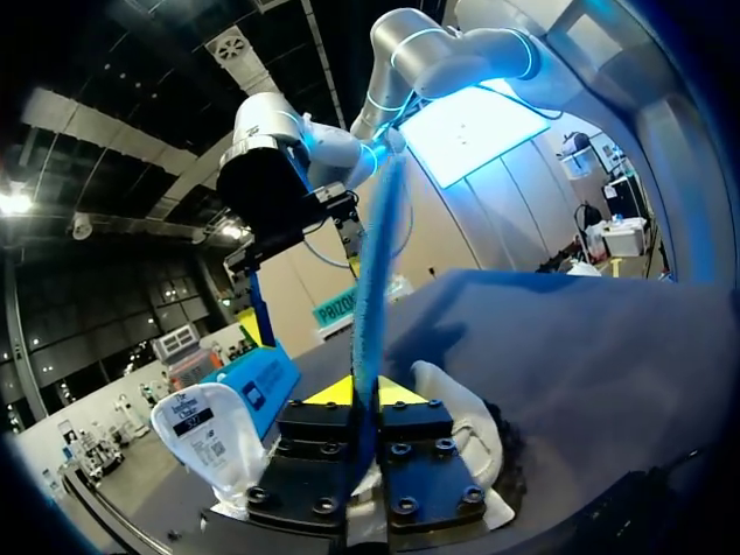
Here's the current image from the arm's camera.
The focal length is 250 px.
Q1. Is pixel (170, 325) further away from the camera than the insole near (372, 290)? (yes/no)
A1. yes

Q2. Distance of pixel (302, 330) from the lens (cm)? No need to be exact.
A2. 249

Q3. Quick one: how much further out is pixel (487, 112) than pixel (546, 381) (cm)? No need to be exact.
A3. 119

Q4. How far into the scene is pixel (556, 139), counting from the camera (cm)? No need to be exact.
A4. 188

